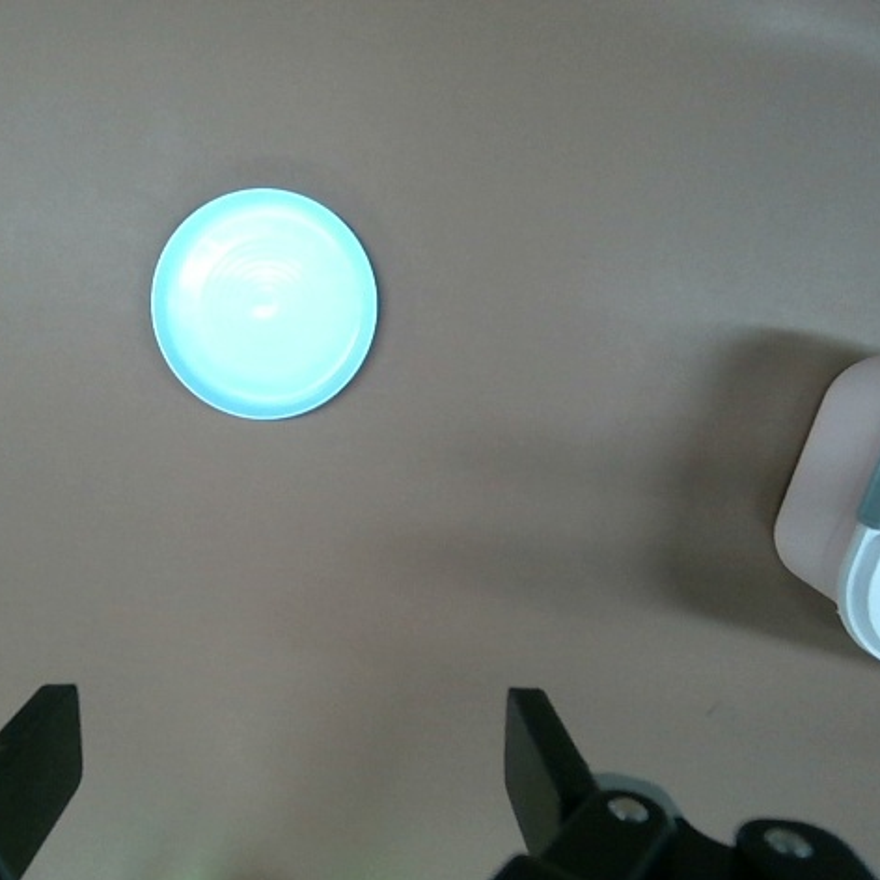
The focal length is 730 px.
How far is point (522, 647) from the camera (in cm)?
65.0
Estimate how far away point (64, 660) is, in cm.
66.6
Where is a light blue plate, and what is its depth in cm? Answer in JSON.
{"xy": [263, 302], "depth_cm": 59.8}
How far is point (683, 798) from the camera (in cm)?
67.0
